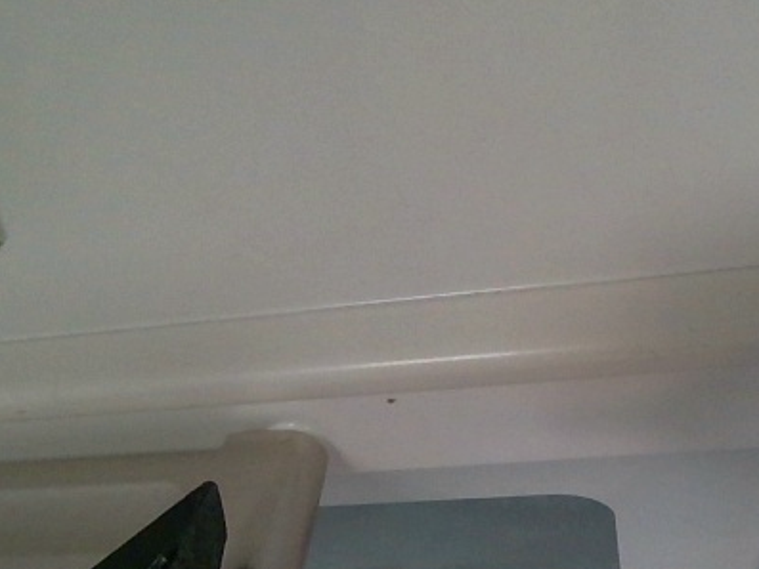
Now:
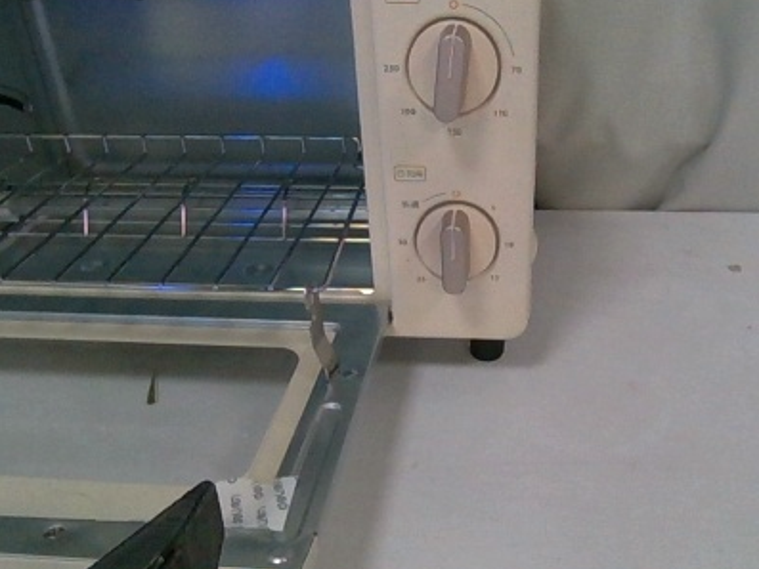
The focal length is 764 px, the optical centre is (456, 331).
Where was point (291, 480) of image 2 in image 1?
out of view
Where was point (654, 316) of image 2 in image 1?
out of view
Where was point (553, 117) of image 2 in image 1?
out of view
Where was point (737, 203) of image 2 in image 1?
out of view
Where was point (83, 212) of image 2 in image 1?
hidden
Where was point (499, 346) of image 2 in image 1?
out of view
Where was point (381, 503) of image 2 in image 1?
out of view
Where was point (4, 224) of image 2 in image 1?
hidden
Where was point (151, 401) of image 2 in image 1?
out of view
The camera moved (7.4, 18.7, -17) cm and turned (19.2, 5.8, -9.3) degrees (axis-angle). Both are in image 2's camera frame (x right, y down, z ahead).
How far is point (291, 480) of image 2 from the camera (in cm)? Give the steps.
In image 1: out of view, so can't triangulate
Estimated depth ≈ 25.6 cm
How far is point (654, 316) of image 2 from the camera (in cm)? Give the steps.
In image 1: out of view, so can't triangulate
Estimated depth ≈ 43.2 cm
